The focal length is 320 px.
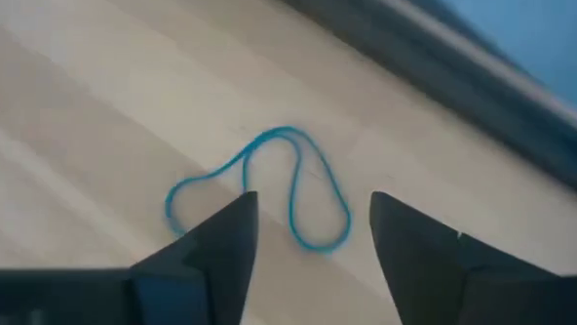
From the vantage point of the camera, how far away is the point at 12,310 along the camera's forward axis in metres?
0.04

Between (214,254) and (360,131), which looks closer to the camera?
(214,254)

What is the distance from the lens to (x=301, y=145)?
17.1 centimetres

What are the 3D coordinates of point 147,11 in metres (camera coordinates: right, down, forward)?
(-0.079, -0.085, 0.175)

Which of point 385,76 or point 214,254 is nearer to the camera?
point 214,254

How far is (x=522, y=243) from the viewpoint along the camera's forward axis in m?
0.17

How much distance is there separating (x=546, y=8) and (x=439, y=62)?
3.00 inches

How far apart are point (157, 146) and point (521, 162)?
195 millimetres

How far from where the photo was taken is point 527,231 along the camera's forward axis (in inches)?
6.54

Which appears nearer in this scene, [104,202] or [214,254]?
[214,254]

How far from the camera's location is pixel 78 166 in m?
0.17

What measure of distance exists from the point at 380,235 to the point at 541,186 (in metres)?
0.12

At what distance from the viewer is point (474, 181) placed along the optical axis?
0.550ft

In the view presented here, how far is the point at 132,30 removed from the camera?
175mm

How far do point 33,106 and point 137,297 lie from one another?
0.19 metres

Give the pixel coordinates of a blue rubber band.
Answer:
(256, 143)

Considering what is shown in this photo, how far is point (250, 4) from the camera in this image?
0.568ft

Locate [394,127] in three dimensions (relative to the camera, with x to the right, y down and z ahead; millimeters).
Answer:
(56, -19, 169)
